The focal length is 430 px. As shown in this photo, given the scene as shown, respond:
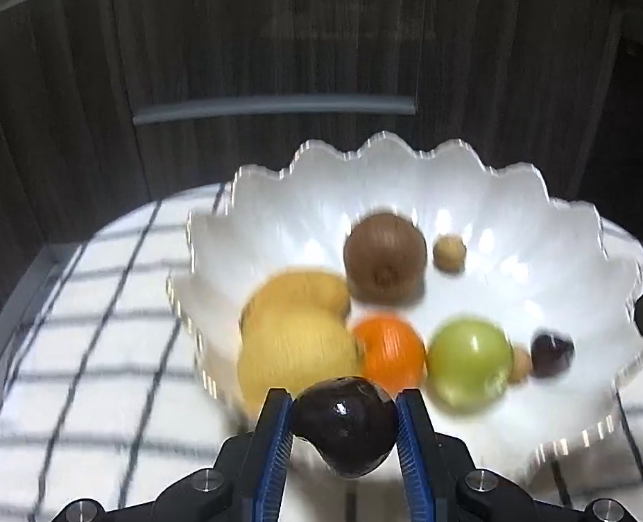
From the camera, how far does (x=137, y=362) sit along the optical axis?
0.849ft

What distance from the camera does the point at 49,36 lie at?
0.672m

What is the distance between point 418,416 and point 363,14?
766 millimetres

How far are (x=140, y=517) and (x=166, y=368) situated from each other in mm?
201

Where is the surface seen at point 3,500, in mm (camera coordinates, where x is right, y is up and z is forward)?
(-194, -137, 172)

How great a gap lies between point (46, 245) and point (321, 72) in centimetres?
88.3

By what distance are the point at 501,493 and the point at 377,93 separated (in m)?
0.813

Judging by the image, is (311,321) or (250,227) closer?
(311,321)

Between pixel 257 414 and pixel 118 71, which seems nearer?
pixel 257 414

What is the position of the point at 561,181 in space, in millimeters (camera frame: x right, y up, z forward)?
(556, 196, 873)

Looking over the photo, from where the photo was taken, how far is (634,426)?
20.5 cm

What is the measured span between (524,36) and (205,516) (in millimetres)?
882

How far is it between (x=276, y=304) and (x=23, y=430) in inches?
7.52

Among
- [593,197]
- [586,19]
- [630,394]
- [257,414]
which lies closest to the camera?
[257,414]

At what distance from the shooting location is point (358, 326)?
0.723 ft

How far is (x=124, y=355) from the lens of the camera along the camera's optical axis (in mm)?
263

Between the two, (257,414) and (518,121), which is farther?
(518,121)

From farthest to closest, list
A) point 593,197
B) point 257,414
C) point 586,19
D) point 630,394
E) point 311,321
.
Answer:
point 593,197
point 586,19
point 630,394
point 311,321
point 257,414

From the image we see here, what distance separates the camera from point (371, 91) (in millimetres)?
784

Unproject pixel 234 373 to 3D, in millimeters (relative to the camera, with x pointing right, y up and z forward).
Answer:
(-43, -55, 201)

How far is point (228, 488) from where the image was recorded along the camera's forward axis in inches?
2.83

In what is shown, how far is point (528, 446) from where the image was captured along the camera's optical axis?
0.562ft

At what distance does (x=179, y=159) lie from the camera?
0.880 m
